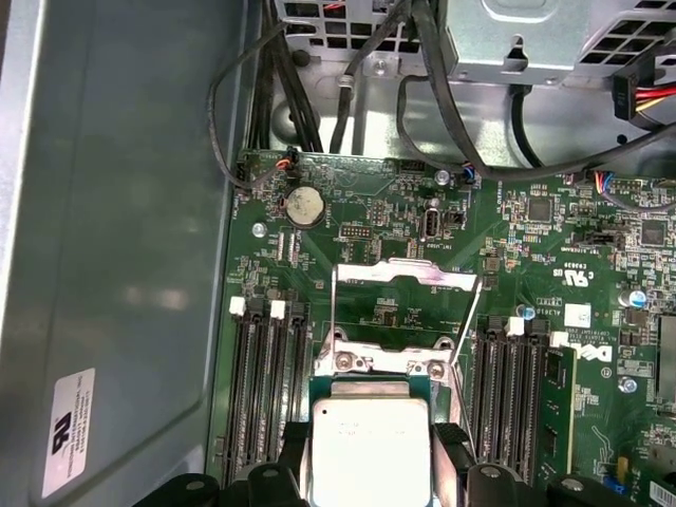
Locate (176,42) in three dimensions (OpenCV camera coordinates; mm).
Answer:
(-61, -81, 156)

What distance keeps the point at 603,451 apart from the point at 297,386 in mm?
158

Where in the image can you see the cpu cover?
(401, 275)

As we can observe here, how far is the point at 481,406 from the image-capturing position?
8.26 inches

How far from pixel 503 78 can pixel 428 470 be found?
0.139 meters

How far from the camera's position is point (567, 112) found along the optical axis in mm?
232

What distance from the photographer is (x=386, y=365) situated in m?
0.210

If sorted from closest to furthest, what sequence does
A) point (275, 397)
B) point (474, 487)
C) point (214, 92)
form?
point (474, 487) → point (214, 92) → point (275, 397)

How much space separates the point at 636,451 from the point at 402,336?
12.9cm

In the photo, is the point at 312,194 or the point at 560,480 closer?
the point at 560,480

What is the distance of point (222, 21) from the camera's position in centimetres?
19.8

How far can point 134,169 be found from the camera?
0.440 ft

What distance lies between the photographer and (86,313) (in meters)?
0.115

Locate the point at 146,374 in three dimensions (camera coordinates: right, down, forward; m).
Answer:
(-0.070, 0.042, 0.152)

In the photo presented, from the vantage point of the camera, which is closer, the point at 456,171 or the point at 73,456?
the point at 73,456

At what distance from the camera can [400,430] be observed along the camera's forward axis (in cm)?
14.1

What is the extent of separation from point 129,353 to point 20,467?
0.046m

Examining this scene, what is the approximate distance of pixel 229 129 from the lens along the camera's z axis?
0.218 m
